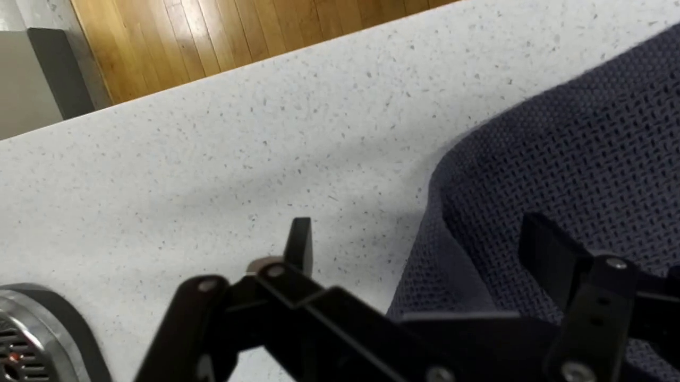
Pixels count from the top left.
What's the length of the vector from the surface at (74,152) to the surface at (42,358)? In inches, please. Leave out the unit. 7.0
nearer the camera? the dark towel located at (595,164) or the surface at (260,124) dark towel located at (595,164)
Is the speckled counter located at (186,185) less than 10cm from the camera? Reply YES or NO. NO.
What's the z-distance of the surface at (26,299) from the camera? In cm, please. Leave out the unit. 33.9
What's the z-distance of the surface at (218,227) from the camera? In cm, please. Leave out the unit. 27.8
